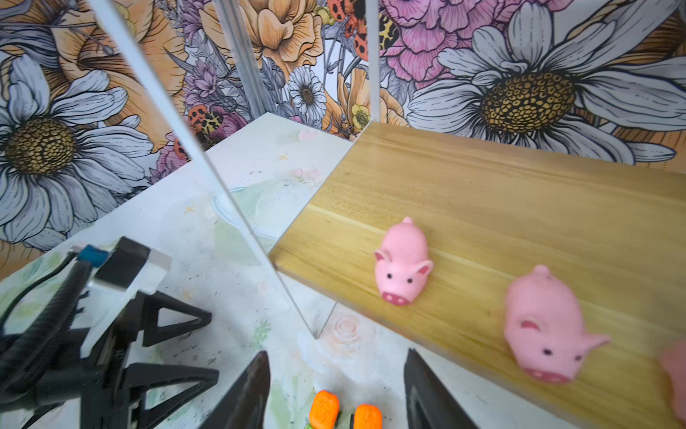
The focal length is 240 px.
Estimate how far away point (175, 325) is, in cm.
31.1
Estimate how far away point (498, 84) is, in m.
0.34
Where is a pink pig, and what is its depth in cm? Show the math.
Location: (551, 341)
Edge pixels: (514, 354), (577, 301)
Apparent span = sqrt((577 - 514)^2 + (354 - 301)^2) = 82 px
Physical span ≈ 3.8 cm
Distance = focal length * physical span / apparent span = 240 * 3.8 / 82 = 11.1 cm
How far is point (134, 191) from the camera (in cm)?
57.5
